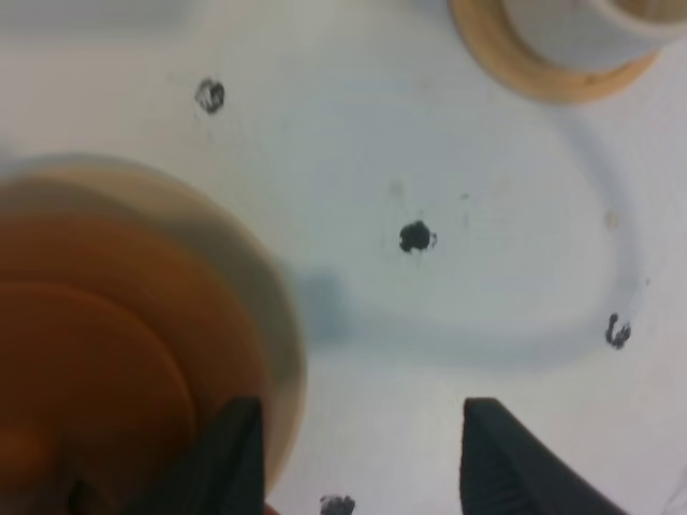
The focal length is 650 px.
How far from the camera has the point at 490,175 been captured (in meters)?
0.198

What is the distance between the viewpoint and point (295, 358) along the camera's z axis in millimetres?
189

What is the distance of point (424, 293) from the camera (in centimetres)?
19.5

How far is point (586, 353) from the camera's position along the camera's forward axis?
20.5 centimetres

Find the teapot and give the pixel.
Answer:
(97, 344)

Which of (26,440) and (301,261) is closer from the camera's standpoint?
(26,440)

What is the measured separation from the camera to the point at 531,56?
0.195 metres

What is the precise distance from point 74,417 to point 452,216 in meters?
0.121

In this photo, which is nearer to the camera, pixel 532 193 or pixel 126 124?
pixel 126 124

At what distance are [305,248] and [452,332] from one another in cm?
5.1

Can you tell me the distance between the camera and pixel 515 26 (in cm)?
18.9

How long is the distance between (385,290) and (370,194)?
2.9 cm

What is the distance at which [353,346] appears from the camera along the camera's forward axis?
0.631 ft

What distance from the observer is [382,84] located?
192mm

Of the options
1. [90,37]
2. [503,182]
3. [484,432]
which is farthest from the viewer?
[503,182]

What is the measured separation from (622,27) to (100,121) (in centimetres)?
13.7

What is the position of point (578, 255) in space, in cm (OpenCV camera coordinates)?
(7.3, 0.0, 20.3)

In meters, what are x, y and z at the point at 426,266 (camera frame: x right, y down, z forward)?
(0.025, 0.003, 0.195)
